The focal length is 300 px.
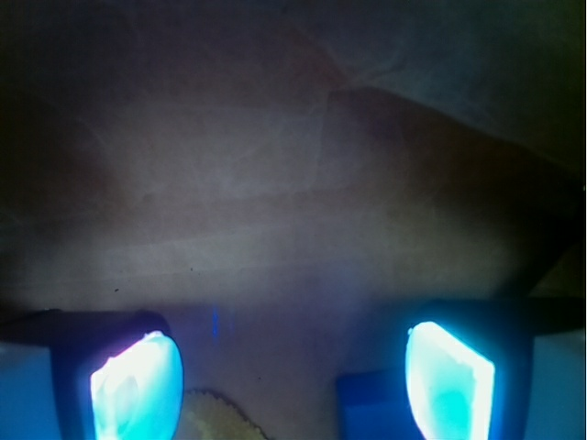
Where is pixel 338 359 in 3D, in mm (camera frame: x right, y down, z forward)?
(18, 41, 90)

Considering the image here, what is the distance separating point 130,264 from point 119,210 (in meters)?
0.016

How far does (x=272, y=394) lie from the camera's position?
0.091m

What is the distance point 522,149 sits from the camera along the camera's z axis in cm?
8.6

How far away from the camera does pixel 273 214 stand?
0.289 feet

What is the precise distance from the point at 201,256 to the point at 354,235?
46 millimetres

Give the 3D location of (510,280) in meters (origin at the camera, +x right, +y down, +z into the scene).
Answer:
(0.073, 0.017, 0.090)

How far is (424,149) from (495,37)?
0.125 feet

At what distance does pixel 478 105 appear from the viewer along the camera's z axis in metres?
0.084

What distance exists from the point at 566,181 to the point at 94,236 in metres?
0.146

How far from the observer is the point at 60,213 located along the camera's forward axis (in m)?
0.088

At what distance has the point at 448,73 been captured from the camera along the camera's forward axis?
0.083 m

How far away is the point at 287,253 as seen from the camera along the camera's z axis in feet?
0.298

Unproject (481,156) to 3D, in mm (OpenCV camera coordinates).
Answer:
(60, -20, 87)

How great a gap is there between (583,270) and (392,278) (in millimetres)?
65

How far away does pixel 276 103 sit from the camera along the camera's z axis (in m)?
0.087

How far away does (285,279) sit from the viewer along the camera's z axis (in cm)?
9.1

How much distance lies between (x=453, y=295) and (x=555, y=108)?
0.211 ft
